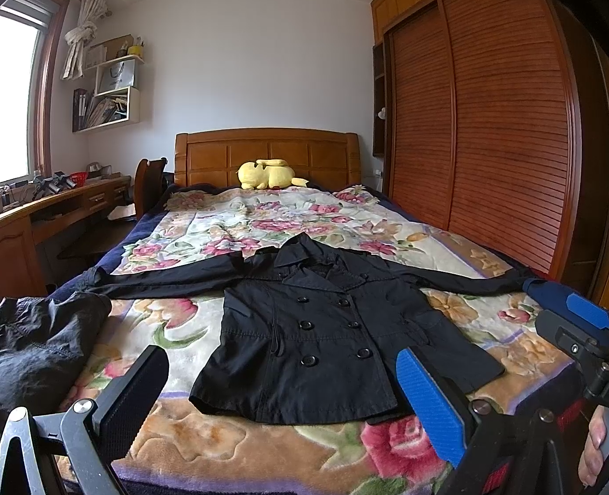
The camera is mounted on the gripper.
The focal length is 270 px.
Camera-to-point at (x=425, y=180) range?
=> Around 145.1 cm.
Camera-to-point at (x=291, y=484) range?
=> Around 19.6 cm.
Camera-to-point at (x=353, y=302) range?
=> Around 58.0 cm.
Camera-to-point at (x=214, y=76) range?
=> Around 174.3 cm.
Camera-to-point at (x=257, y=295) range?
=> Around 57.8 cm.
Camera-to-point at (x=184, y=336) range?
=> Around 44.1 cm.
